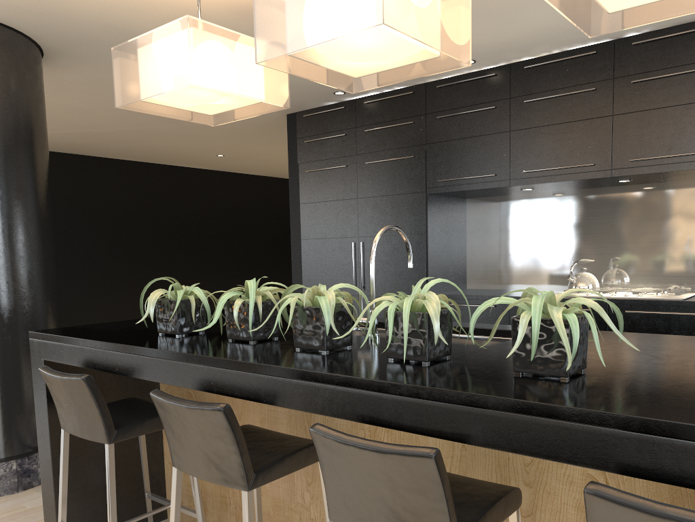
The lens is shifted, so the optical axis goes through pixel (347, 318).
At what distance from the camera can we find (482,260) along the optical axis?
17.7ft

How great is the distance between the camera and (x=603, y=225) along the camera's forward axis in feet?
15.5

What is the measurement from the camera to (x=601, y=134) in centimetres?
401

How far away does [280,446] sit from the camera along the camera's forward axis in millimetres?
2028

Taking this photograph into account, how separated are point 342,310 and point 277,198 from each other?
8.90 m

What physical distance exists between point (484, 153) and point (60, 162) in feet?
18.3

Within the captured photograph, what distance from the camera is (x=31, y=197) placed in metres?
3.66

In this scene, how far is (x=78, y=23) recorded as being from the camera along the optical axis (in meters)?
3.45

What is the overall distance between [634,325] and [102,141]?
594 cm

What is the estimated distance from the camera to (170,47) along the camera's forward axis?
7.71 ft

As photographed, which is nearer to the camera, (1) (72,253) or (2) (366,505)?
(2) (366,505)

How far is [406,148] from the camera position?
4991 millimetres

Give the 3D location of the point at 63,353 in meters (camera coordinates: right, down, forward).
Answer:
(-1.20, 0.15, 2.53)

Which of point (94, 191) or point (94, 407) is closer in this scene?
point (94, 407)

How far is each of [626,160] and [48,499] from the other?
389 cm

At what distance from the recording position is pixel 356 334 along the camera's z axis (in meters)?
2.86

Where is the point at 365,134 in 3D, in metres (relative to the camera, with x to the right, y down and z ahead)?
(0.16, -1.60, 5.22)

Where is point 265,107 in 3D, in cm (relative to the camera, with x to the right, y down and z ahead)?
(-38, -99, 280)

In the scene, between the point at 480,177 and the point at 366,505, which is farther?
the point at 480,177

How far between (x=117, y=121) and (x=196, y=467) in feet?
16.5

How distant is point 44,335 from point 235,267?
7303 mm

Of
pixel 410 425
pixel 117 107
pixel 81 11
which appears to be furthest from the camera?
pixel 81 11

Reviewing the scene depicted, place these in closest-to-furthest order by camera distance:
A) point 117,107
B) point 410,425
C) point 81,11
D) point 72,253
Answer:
point 410,425, point 117,107, point 81,11, point 72,253
